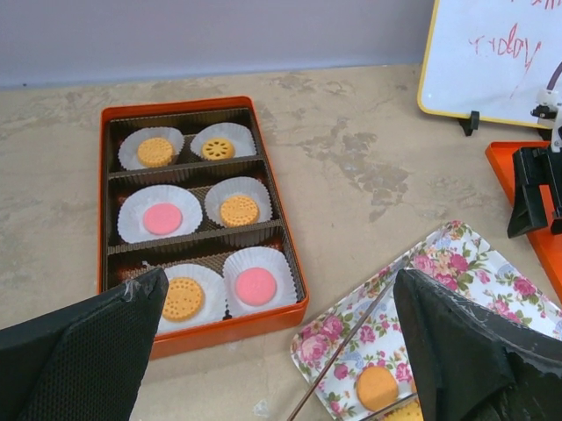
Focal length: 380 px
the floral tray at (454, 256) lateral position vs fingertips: right 19.7 cm
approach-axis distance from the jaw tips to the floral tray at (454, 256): 20.7 cm
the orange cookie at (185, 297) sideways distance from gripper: left 12.3 cm
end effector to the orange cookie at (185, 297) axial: 12.3 cm
